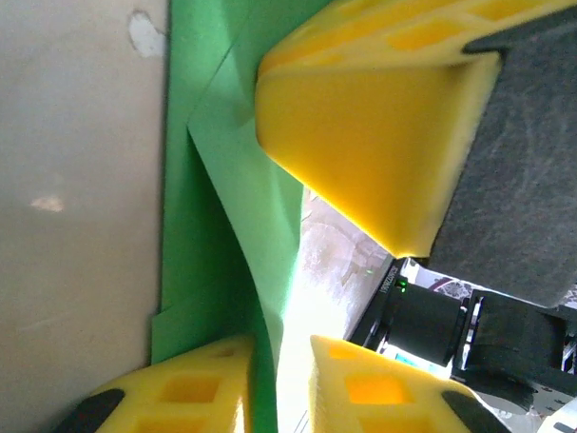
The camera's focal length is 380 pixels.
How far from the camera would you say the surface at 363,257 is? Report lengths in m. approx. 0.236 metres
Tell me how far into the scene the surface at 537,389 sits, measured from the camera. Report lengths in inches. approx. 10.6 inches
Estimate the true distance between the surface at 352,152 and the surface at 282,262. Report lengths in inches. approx. 1.8 inches
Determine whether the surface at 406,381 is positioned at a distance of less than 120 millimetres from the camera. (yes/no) yes
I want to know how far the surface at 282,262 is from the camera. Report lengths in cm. approx. 10.0 centimetres
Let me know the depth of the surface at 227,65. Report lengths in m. approx. 0.069 metres
